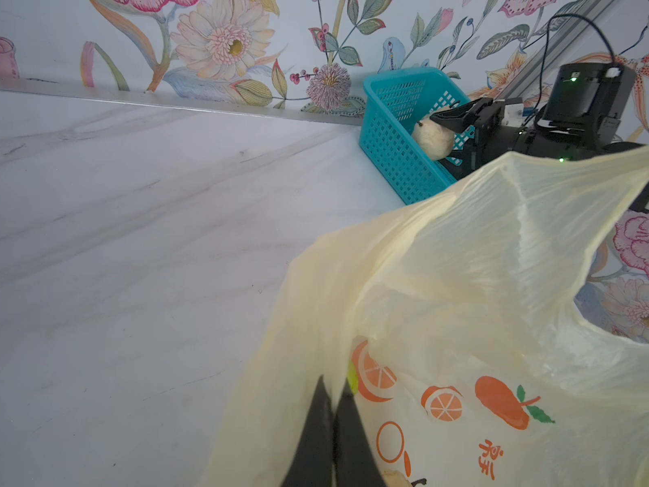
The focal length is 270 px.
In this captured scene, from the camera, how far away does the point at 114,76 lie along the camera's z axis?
0.380 meters

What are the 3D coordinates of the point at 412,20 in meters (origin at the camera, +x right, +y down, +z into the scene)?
(0.151, -0.358, 0.454)

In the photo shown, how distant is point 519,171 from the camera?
120 mm

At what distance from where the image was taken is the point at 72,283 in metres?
0.264

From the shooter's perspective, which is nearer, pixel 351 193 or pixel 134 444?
pixel 134 444

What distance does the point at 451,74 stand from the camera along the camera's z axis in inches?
22.76

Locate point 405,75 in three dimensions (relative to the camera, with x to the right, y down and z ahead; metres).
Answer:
(0.148, -0.288, 0.487)

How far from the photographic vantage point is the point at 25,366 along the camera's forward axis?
0.755ft

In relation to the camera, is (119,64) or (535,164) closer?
(535,164)

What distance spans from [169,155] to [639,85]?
810 mm

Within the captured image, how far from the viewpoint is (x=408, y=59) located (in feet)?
1.698

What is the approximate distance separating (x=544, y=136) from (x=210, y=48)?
45.7 centimetres

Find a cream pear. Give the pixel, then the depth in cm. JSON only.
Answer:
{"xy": [431, 134], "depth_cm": 41.6}

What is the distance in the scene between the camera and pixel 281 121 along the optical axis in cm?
46.1

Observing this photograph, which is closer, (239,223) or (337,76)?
(239,223)

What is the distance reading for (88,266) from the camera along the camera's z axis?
0.274 metres

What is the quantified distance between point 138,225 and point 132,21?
9.47 inches

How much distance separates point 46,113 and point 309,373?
1.428ft
